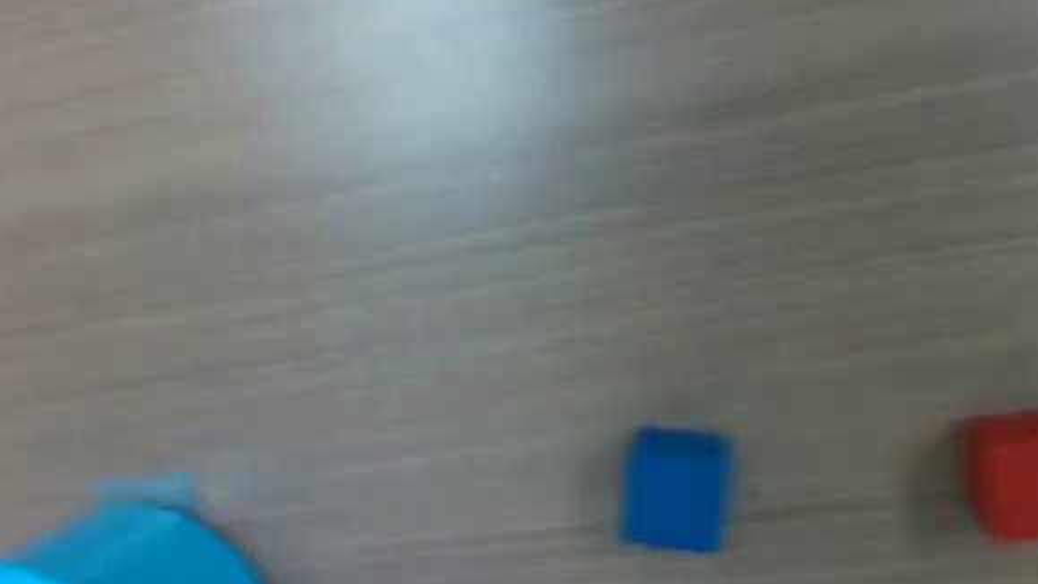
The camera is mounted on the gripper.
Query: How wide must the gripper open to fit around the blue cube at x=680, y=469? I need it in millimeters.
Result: It measures about 26 mm.
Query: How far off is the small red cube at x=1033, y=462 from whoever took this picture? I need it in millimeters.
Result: Roughly 265 mm from the viewpoint.
